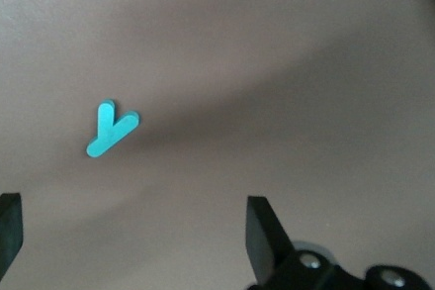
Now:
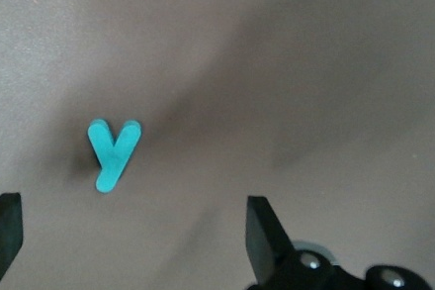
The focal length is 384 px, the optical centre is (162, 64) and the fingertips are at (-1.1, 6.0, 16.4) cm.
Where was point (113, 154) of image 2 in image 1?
[110, 131]
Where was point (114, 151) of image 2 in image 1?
[111, 129]
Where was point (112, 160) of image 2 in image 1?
[107, 135]
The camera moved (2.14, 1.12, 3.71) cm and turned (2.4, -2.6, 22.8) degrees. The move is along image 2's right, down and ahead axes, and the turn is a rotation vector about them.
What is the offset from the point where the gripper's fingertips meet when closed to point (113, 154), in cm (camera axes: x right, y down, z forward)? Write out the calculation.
In image 1: (110, 131)
Lens distortion: small
Corrected for the turn = (110, 131) rotated by (-2.4, 2.6, -22.8) degrees = (160, 159)
Parallax in x = 160 - 113 = 47 px
Pixels from centre = 160 - 162 = -2 px
Depth = (focal length * move right - pixels from centre * move ahead) / parallax = (384 * 2.14 - (-2) * 3.71) / 47 = (821.76 - (-7.42)) / 47 = 829.18 / 47 = 17.6 cm
Right of the camera = (x - centre x) * depth / focal length = (113 - 162) * 17.6 / 384 = -2.2 cm
Down from the camera = (y - centre y) * depth / focal length = (154 - 64) * 17.6 / 384 = 4.1 cm
Offset = (right, down, depth) - fingertips = (-2.2, 4.1, 17.6) - (-1.1, 6.0, 16.4) = (-1.1, -1.9, 1.2) cm
Between the fingers? maybe
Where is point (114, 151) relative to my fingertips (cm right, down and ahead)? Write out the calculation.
In image 1: (111, 129)
Lens distortion: small
Corrected for the turn = (111, 129) rotated by (-2.4, 2.6, -22.8) degrees = (160, 156)
Parallax in x = 160 - 114 = 46 px
Pixels from centre = 160 - 162 = -2 px
Depth = (focal length * move right - pixels from centre * move ahead) / parallax = (384 * 2.14 - (-2) * 3.71) / 46 = (821.76 - (-7.42)) / 46 = 829.18 / 46 = 18.0 cm
Right of the camera = (x - centre x) * depth / focal length = (114 - 162) * 18.0 / 384 = -2.2 cm
Down from the camera = (y - centre y) * depth / focal length = (151 - 64) * 18.0 / 384 = 4.1 cm
Offset = (right, down, depth) - fingertips = (-2.2, 4.1, 18.0) - (-1.1, 6.0, 16.4) = (-1.1, -1.9, 1.6) cm
Between the fingers? no
